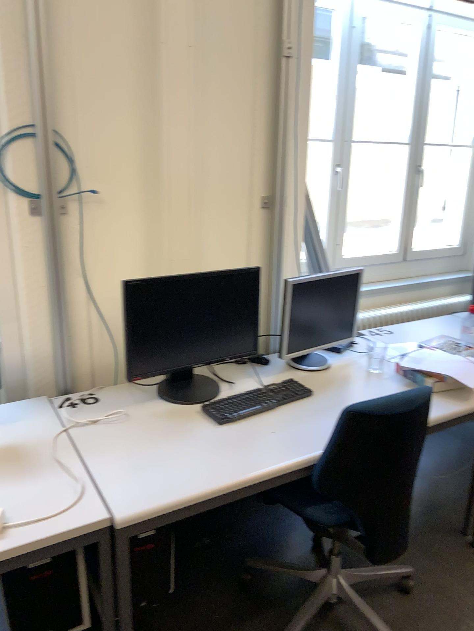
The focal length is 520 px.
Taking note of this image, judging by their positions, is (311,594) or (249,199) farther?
(249,199)

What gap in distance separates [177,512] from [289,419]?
57 cm

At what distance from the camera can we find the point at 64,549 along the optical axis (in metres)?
1.32

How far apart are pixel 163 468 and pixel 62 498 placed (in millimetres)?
288

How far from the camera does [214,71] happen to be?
2098mm

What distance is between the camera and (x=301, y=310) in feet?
7.34

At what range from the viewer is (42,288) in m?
1.93

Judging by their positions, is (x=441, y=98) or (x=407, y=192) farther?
(x=441, y=98)

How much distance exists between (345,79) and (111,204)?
1792mm

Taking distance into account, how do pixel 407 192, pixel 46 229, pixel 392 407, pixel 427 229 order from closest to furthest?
pixel 392 407
pixel 46 229
pixel 407 192
pixel 427 229

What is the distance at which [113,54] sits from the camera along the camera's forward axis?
1.89 meters

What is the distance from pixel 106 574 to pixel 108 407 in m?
0.60

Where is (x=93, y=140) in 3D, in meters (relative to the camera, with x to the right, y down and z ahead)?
(-0.52, -0.62, 1.93)

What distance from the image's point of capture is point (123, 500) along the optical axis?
1.38 metres

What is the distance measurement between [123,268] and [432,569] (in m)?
1.76

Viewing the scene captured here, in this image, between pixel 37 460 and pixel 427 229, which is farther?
pixel 427 229

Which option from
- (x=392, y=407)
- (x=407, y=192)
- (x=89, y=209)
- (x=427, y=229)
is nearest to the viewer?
(x=392, y=407)

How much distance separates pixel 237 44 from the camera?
212 centimetres

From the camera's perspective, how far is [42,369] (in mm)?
2025

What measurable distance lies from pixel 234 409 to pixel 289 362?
0.50m

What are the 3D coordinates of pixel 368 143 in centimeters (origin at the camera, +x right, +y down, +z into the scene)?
(83, -104, 329)

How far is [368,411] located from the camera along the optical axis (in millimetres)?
1501

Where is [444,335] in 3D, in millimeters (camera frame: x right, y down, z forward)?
(1066, 137, 2684)
